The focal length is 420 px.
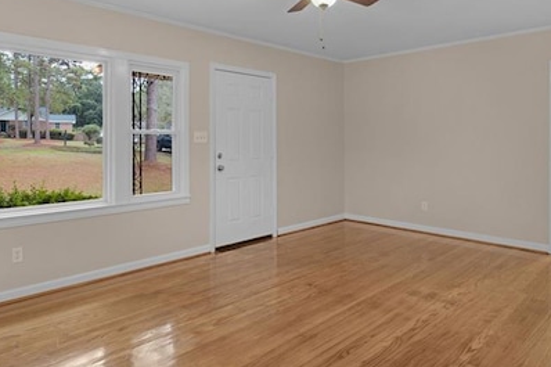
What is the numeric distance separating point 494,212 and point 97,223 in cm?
444

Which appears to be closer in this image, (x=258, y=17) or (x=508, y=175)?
(x=258, y=17)

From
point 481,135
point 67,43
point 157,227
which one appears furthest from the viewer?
point 481,135

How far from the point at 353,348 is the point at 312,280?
121 cm

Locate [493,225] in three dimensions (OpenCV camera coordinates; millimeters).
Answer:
(2610, 481, 5159)

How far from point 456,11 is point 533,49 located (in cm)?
134

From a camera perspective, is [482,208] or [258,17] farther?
[482,208]

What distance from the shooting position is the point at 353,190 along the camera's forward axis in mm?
6501

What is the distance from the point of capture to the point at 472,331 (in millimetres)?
2918

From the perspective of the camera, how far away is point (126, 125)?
400cm

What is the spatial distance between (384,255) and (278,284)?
1462 millimetres

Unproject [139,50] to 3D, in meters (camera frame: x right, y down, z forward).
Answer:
(-1.34, -1.31, 4.00)

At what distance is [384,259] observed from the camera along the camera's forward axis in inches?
179

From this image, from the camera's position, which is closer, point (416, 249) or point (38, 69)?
point (38, 69)

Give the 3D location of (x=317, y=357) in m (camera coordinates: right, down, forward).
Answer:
(0.24, 1.01, 2.58)

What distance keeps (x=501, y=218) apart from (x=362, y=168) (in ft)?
6.49

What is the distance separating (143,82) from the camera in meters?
4.18

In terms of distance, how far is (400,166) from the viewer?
5921mm

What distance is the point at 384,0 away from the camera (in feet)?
11.9

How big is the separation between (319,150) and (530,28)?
9.72 feet

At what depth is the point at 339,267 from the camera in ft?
13.9

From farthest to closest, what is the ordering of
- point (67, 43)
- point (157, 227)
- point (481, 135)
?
1. point (481, 135)
2. point (157, 227)
3. point (67, 43)

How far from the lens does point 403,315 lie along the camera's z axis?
3172mm
